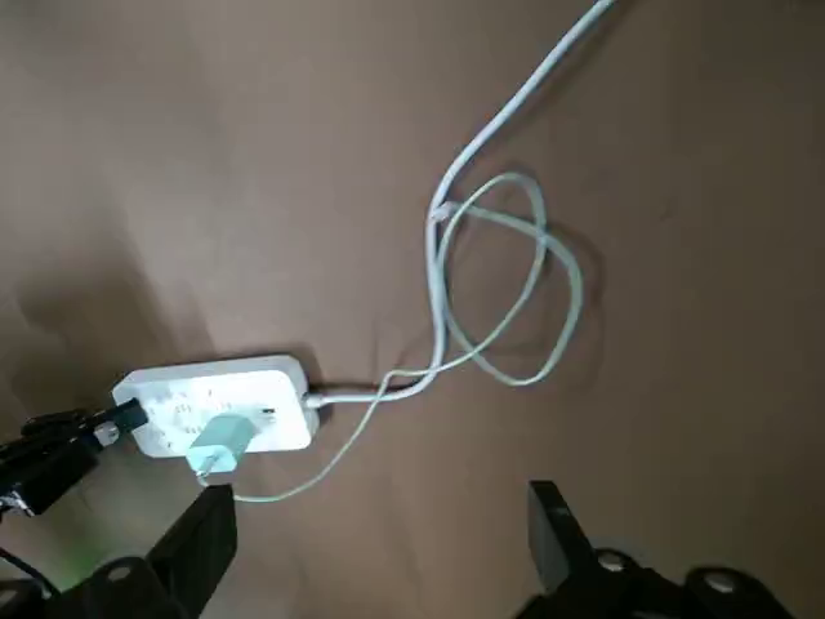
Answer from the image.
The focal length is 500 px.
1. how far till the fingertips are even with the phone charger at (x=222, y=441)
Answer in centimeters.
26.0 cm
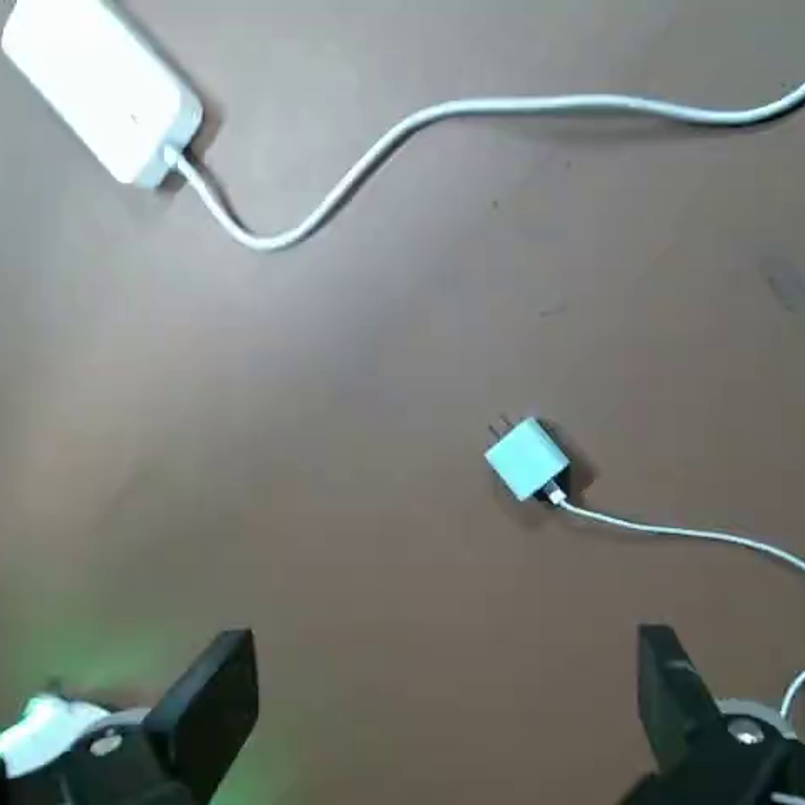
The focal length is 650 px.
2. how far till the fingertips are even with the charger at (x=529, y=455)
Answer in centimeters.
28.9 cm
